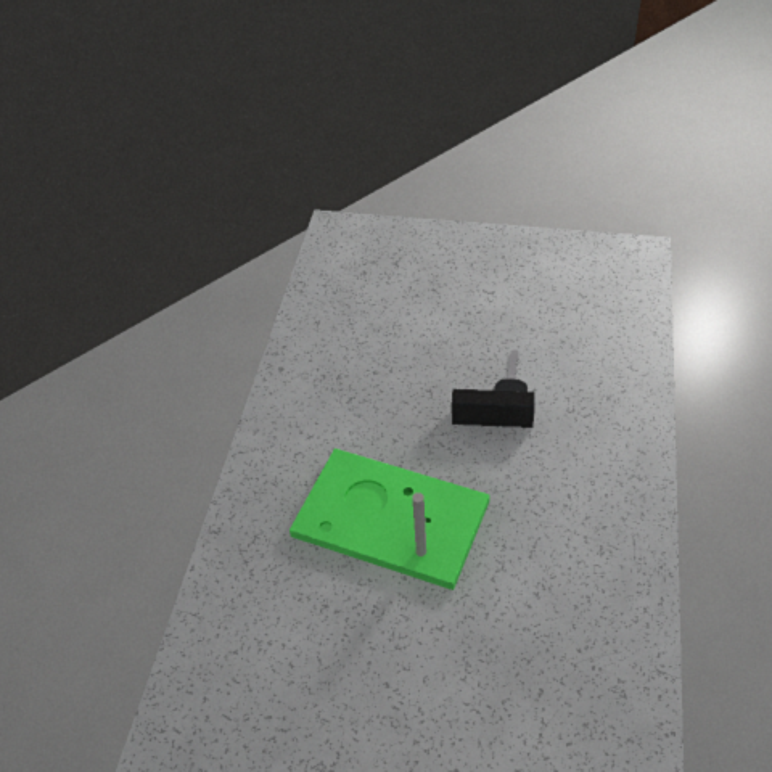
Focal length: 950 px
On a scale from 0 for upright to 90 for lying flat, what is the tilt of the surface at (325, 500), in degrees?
90 degrees
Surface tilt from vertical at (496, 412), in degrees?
2 degrees
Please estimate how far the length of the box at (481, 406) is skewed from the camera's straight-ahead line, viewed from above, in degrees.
80 degrees
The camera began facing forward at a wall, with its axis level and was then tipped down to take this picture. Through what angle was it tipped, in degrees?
49 degrees
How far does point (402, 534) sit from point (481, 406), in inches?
5 in
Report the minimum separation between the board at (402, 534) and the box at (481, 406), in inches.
2 in
